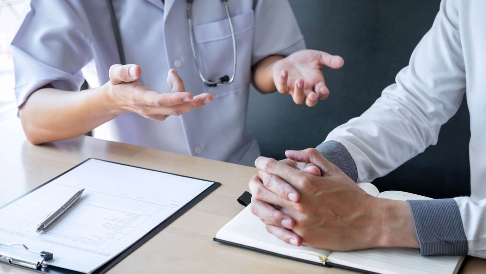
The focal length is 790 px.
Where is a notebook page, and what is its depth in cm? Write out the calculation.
Position in the image: (402, 257)
Endpoints: (333, 252), (458, 268)
Apparent size = sqrt((458 - 333)**2 + (268 - 252)**2) = 126 px
True size ~ 14.0 cm
Depth = focal length * true size / apparent size = 790 * 14.0 / 126 = 87.8 cm
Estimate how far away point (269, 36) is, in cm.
143.2
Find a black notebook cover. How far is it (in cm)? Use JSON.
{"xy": [247, 200], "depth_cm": 101.1}
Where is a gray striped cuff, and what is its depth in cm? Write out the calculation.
Position in the image: (439, 227)
Endpoints: (420, 200), (458, 254)
Apparent size = sqrt((458 - 420)**2 + (254 - 200)**2) = 66 px
True size ~ 7.4 cm
Depth = focal length * true size / apparent size = 790 * 7.4 / 66 = 88.6 cm
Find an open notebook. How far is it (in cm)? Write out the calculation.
Position in the image: (351, 260)
Endpoints: (220, 229), (460, 268)
Apparent size = sqrt((460 - 220)**2 + (268 - 229)**2) = 243 px
True size ~ 27.2 cm
Depth = focal length * true size / apparent size = 790 * 27.2 / 243 = 88.4 cm
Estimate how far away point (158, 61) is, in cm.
133.7
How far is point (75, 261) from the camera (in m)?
0.89
